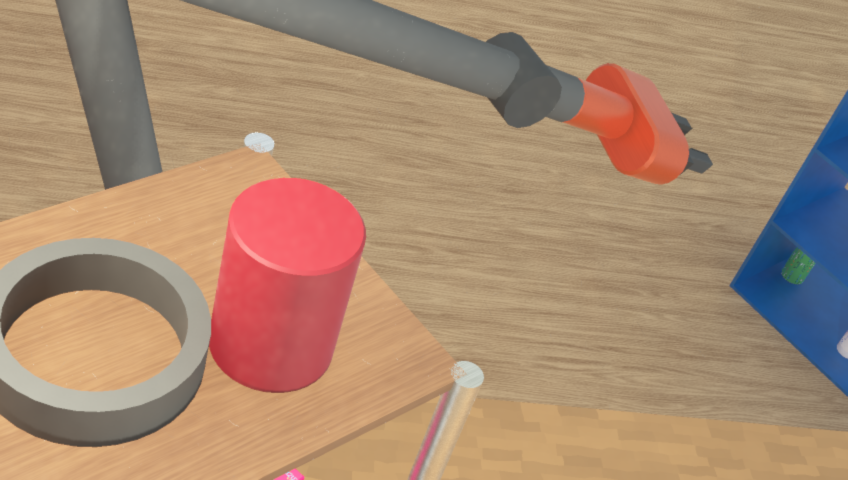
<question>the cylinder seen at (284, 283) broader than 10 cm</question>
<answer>No</answer>
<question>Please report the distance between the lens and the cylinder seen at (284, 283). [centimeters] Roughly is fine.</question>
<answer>47 cm</answer>
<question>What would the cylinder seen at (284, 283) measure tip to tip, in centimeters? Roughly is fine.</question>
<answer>9 cm</answer>
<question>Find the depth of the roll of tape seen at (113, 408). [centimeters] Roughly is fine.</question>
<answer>47 cm</answer>
